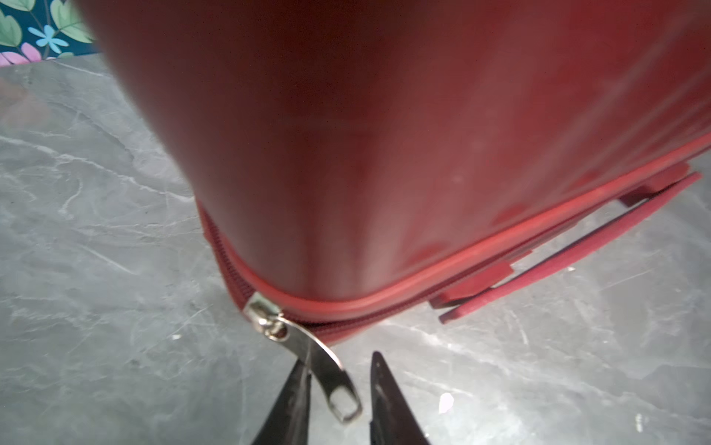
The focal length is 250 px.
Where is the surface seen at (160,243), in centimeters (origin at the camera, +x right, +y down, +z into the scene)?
(-16.8, 1.6, 22.7)

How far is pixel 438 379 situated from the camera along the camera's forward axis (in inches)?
7.45

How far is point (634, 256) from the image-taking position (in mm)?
248

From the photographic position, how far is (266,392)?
17.8 cm

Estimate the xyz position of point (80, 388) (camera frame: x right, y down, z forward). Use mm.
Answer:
(-186, 109, 174)

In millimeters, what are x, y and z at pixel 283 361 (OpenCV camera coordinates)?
(-46, 98, 188)

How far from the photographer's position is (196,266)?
219 millimetres

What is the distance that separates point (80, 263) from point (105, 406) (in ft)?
0.385

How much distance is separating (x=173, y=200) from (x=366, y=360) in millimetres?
232

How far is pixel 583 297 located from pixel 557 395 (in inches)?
3.52

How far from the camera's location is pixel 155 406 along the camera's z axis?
0.563 ft

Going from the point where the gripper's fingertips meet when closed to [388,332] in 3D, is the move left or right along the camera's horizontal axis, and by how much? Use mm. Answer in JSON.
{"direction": "right", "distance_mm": 38}

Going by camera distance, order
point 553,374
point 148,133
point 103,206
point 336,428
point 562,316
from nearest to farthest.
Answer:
point 336,428
point 553,374
point 562,316
point 103,206
point 148,133

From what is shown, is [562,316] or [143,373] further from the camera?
[562,316]

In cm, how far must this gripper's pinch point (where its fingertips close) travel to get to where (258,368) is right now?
12.1

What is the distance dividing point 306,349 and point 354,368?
0.407ft

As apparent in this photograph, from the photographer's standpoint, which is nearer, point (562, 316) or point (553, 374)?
point (553, 374)

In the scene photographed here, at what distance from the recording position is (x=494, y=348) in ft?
0.662

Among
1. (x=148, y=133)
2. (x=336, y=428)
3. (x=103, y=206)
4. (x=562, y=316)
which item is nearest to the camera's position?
(x=336, y=428)

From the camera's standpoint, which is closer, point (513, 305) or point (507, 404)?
point (507, 404)

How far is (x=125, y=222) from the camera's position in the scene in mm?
235

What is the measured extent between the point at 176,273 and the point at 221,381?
9.4 cm

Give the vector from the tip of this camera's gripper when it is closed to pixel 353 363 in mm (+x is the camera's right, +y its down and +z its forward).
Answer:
(9, 49, 96)

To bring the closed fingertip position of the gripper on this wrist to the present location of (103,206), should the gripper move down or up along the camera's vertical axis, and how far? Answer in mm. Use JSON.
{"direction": "up", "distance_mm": 68}

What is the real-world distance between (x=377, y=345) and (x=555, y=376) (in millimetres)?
144

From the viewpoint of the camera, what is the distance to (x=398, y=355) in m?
0.194

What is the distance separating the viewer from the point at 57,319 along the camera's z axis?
0.194 metres
